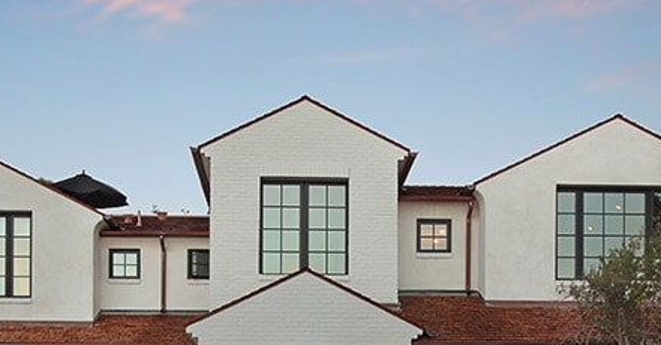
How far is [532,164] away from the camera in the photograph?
67.3ft

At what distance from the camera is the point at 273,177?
20.2 metres

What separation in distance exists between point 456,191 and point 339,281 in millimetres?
3348

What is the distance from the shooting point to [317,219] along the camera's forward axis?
2032 cm

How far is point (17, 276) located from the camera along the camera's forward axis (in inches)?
807

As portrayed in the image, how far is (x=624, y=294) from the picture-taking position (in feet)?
54.7

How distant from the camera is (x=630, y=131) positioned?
2047 cm

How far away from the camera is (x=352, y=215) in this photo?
20231 millimetres

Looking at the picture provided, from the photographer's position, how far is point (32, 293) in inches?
802

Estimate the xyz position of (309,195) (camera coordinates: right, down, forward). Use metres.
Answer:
(-0.40, 0.45, 20.36)

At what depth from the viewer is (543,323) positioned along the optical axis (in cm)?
1934

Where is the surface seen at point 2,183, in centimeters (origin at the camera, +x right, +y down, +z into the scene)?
(-636, 22, 2052)

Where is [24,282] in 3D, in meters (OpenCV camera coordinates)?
(-5.96, 2.15, 20.48)
